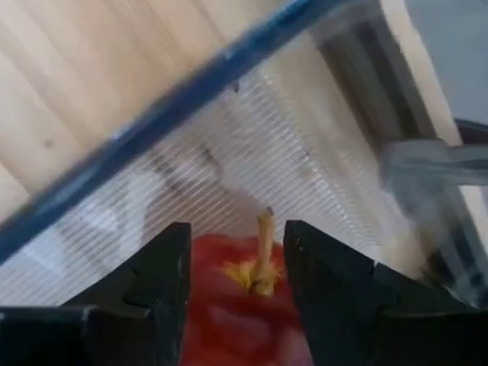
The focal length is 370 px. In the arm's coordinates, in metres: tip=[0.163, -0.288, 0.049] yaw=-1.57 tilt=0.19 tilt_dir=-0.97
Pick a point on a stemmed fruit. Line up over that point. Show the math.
Stemmed fruit: pixel (238, 289)
Spot straight below the gripper: (212, 179)
Error right in the image ≈ 0.004 m
Error up in the image ≈ -0.033 m
Image right, in the arm's axes = (cos(yaw), sin(yaw)) = (cos(-1.57), sin(-1.57)) = (0.001, -1.000)
Image up, in the arm's axes = (-sin(yaw), cos(yaw)) = (1.000, 0.001)
Move = error right × image right + error up × image up = 0.004 × (0.001, -1.000) + (-0.033) × (1.000, 0.001) = (-0.033, -0.004) m
Goal = tip + move = (0.163, -0.288) + (-0.033, -0.004) = (0.130, -0.292) m
Distance to move = √((-0.033)² + (-0.004)²) = 0.033 m
Lined up already (within 0.02 m)? 0.033 ≥ 0.02, so no
